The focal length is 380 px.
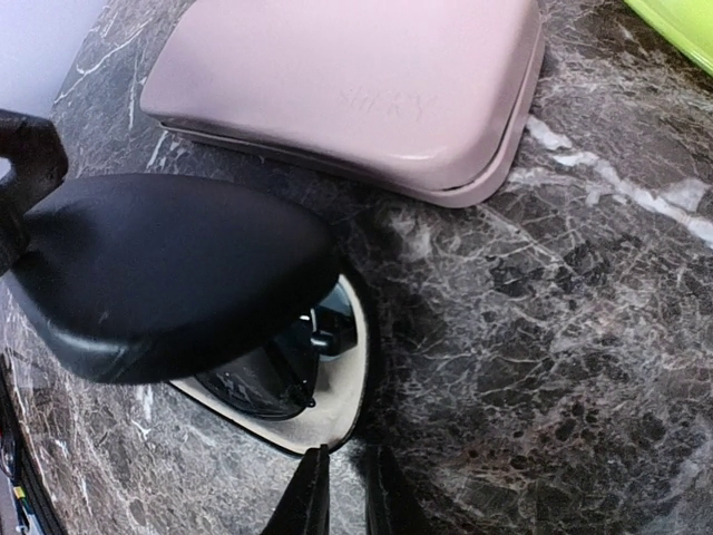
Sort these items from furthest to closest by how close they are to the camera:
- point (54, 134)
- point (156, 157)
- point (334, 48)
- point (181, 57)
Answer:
point (156, 157), point (181, 57), point (334, 48), point (54, 134)

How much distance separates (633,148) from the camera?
0.077 meters

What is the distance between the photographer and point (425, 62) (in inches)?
2.97

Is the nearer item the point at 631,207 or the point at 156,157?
the point at 631,207

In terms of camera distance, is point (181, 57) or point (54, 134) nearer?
point (54, 134)

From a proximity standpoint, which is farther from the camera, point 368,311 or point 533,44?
point 368,311

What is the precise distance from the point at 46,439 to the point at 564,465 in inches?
14.00

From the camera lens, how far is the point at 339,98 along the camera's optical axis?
0.085 meters

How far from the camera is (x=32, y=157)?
0.215 feet

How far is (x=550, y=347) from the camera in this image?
3.21 inches

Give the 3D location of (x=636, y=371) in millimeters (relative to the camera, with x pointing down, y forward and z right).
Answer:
(24, 69, 68)

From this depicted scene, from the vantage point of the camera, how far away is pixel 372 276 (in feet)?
0.356

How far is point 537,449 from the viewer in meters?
0.078

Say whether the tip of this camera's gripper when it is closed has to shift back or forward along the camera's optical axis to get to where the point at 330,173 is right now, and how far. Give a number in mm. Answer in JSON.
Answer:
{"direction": "forward", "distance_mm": 27}

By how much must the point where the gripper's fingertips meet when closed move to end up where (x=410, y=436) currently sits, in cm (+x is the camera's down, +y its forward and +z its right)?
(-0.7, 0.1, 1.7)

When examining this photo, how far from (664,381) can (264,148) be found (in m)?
0.131

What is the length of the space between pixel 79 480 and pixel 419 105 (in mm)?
292

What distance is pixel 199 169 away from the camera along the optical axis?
6.31 inches

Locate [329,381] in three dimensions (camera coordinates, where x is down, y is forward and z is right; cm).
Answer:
(3.2, 10.5, -0.5)

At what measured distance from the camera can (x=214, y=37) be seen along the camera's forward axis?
12.4 cm

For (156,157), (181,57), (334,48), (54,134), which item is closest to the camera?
(54,134)

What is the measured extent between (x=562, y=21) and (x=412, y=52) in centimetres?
6.1

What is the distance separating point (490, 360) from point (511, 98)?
0.063m

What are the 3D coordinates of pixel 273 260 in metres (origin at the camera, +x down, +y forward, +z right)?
(-0.002, 0.071, -0.014)

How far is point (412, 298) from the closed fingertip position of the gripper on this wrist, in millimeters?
48

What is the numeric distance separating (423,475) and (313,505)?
0.125 feet

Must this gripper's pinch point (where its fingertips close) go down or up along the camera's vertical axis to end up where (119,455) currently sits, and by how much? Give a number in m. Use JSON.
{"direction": "down", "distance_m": 0.048}
